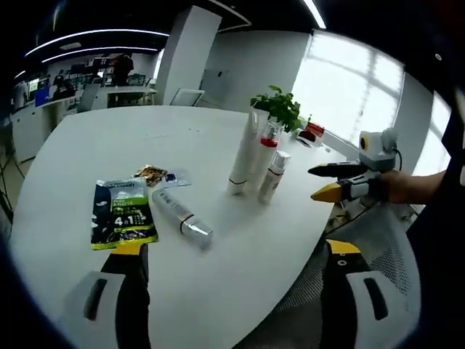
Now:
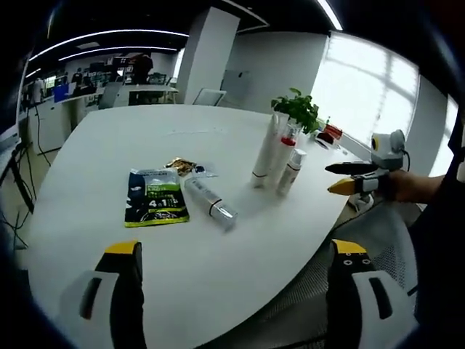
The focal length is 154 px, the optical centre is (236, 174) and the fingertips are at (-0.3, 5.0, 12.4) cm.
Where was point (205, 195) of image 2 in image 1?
[174, 210]
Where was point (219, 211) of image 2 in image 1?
[190, 229]
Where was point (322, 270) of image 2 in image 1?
[316, 274]
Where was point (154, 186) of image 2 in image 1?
[120, 200]
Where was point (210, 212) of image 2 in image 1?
[181, 230]
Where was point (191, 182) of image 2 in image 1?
[159, 195]
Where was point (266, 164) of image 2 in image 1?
[245, 169]
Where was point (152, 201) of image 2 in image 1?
[118, 218]
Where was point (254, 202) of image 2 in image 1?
[233, 213]
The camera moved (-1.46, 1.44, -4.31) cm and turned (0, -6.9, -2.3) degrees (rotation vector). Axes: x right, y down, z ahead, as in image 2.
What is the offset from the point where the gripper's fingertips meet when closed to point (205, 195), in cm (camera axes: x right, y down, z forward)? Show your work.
Same point in image 1: (174, 210)
Lens distortion: too large to triangulate
Estimated depth ≈ 27.6 cm
Right of the camera ≈ -5.7 cm
Down from the camera ≈ 3.9 cm
Offset = (right, down, depth) - fingertips = (-5.7, 3.9, 27.6) - (-0.3, 5.0, 12.4) = (-5.4, -1.1, 15.2) cm
Would closing now pinch that exact spot? no
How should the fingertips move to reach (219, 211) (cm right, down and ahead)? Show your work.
Same point in image 1: (190, 229)
Lens distortion: too large to triangulate
Estimated depth ≈ 25.7 cm
Right of the camera ≈ -2.9 cm
Down from the camera ≈ 6.4 cm
Offset = (right, down, depth) - fingertips = (-2.9, 6.4, 25.7) - (-0.3, 5.0, 12.4) = (-2.6, 1.4, 13.3) cm
Would closing now pinch that exact spot? no
